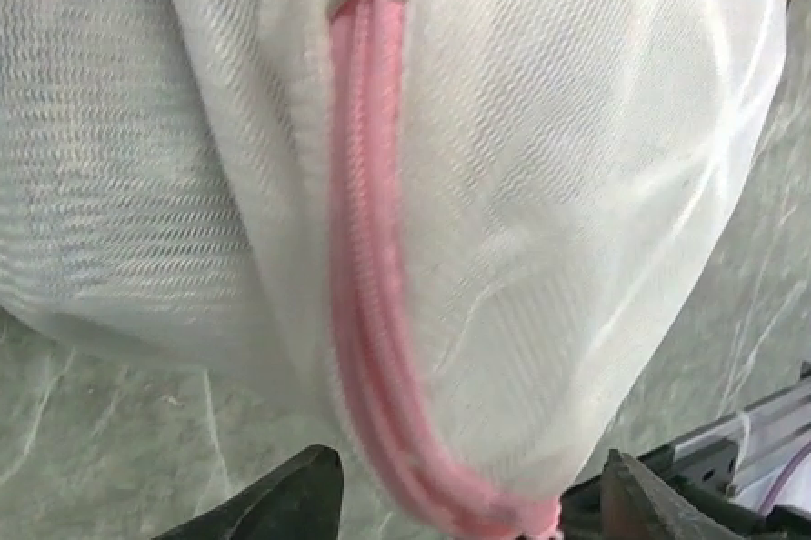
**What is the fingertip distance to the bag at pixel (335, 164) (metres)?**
Distance is 0.07m.

